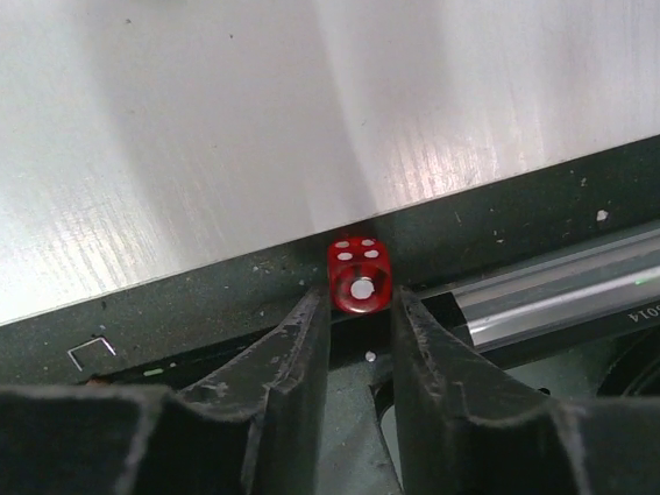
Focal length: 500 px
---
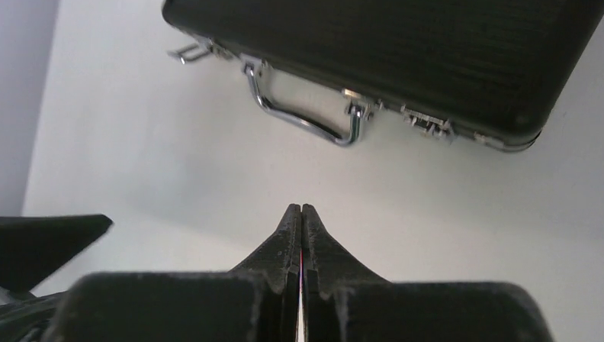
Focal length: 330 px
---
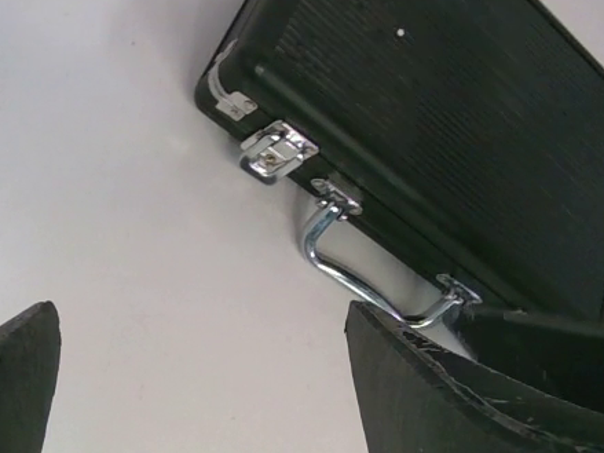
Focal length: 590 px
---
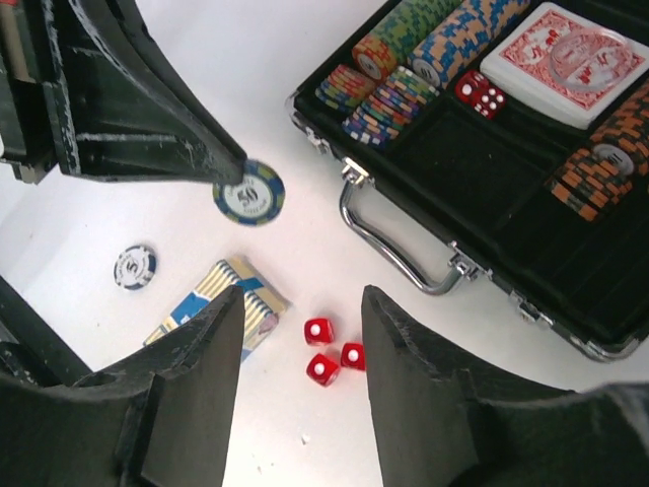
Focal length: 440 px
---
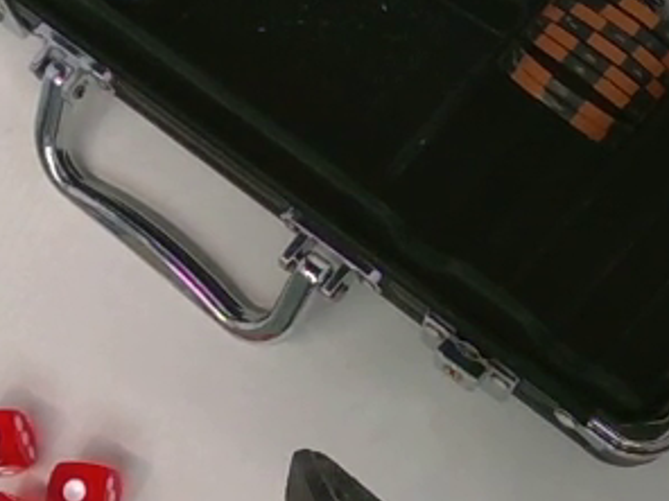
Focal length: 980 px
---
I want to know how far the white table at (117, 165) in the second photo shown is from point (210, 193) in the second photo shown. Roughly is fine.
7 inches
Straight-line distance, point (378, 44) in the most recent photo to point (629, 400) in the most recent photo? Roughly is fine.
5 inches
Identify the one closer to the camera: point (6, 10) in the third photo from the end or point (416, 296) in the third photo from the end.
point (6, 10) in the third photo from the end
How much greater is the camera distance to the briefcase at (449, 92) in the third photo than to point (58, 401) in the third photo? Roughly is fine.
4 inches
